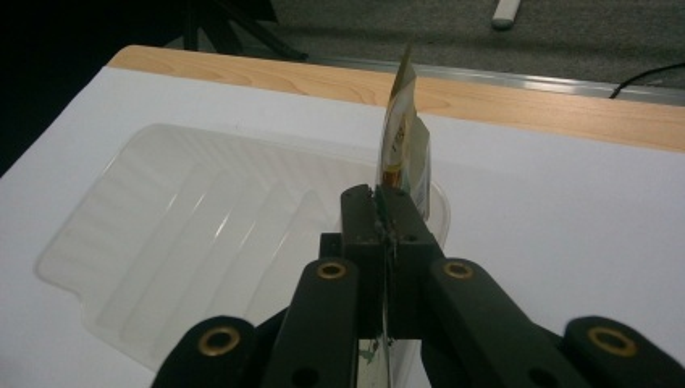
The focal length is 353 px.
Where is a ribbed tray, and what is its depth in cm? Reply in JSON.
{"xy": [186, 219], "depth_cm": 25.9}
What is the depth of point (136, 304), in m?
0.23
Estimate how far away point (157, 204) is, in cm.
27.6
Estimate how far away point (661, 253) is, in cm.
21.6
